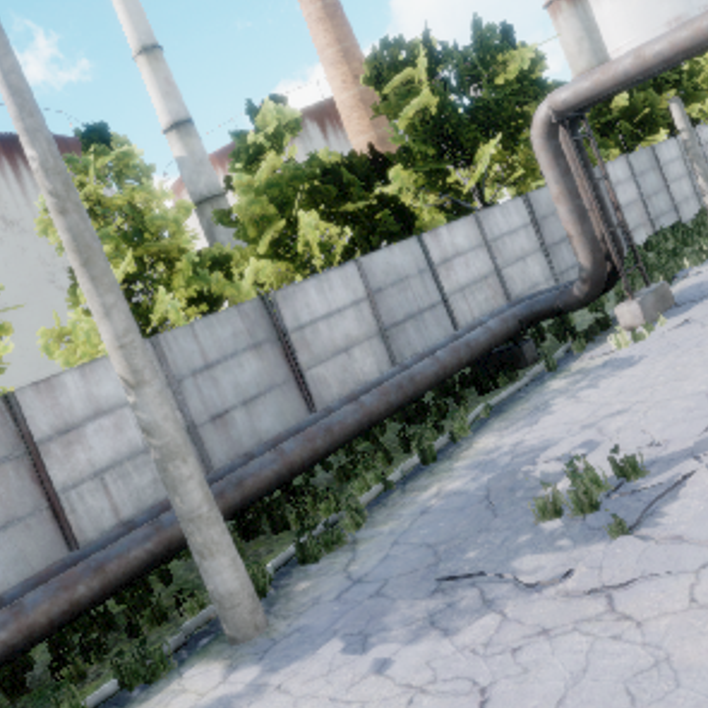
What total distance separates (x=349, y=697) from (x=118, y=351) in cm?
431

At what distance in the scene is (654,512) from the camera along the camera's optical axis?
7.81m

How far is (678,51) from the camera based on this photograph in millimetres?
14126

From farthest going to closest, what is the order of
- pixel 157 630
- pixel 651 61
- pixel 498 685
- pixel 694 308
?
pixel 694 308
pixel 651 61
pixel 157 630
pixel 498 685

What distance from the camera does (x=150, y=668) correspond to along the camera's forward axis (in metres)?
8.72

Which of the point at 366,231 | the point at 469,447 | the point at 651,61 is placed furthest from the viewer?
the point at 366,231

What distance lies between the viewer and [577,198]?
1648 cm

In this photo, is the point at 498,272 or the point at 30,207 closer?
the point at 498,272

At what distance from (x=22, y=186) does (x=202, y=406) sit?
2866 inches

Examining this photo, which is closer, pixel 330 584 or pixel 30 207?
pixel 330 584

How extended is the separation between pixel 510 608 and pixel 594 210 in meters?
12.2

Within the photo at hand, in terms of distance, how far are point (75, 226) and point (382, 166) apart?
1950 centimetres

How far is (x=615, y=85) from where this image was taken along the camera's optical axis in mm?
15073

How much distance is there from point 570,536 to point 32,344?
246 feet

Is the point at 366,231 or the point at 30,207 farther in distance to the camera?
the point at 30,207

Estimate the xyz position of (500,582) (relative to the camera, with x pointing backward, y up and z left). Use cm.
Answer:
(-769, -225, -145)

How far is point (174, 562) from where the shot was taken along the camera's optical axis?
13291 millimetres

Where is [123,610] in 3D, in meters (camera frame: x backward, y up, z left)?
(-11.21, -3.68, 3.32)

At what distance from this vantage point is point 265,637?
8.70 m

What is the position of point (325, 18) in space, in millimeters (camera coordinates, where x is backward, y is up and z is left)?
(-71323, 31757, 2683)

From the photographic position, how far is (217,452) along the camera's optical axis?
48.7 ft

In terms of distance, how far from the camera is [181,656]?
9.14 meters

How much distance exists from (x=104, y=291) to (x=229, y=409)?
7.02 m
